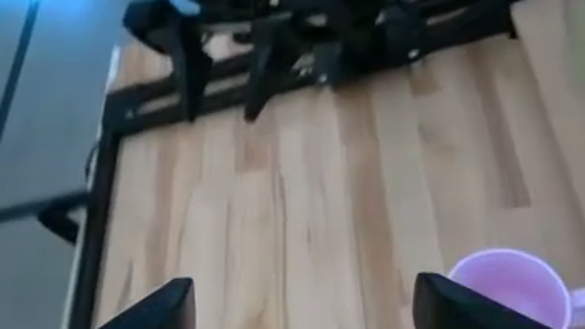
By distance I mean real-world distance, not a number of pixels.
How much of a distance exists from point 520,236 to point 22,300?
1738 mm

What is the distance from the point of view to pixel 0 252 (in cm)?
189.6

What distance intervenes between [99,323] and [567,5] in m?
0.57

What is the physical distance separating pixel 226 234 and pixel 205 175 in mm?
95

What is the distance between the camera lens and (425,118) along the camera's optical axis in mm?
603

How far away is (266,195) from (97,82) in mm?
1859

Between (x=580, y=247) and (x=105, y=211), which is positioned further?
(x=105, y=211)

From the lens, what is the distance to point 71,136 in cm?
211.9

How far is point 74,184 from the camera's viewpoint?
196.7cm

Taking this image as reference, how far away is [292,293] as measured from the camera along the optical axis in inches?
21.29

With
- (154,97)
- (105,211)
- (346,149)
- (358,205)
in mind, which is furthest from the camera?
(154,97)

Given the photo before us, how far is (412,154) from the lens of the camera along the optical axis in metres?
0.58

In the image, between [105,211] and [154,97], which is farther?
[154,97]

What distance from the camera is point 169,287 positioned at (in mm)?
98

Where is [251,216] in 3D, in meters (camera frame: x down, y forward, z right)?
(0.061, 0.608, -0.048)

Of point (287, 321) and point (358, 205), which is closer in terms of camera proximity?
point (287, 321)

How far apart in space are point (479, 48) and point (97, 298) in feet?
1.75

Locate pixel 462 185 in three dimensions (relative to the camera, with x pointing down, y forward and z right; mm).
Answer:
(22, 545, 169)

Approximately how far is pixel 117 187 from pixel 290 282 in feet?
0.98

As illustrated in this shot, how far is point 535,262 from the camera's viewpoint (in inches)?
15.59

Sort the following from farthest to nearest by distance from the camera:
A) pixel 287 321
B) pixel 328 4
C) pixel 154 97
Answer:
pixel 154 97 → pixel 287 321 → pixel 328 4

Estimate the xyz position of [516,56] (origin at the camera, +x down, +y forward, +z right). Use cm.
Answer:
(-11.6, 60.7, 24.3)

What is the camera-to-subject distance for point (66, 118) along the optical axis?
219.5 centimetres
